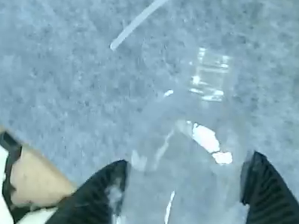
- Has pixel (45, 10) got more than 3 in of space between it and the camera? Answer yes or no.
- Yes
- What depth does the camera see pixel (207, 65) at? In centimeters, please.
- Roughly 17 cm from the viewpoint.
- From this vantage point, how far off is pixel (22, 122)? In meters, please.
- The depth is 0.20 m.
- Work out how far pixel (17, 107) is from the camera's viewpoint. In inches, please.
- Roughly 8 in.
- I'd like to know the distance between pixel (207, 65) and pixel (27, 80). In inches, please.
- It's about 4 in.
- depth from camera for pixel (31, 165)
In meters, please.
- It's roughly 0.21 m from the lens.
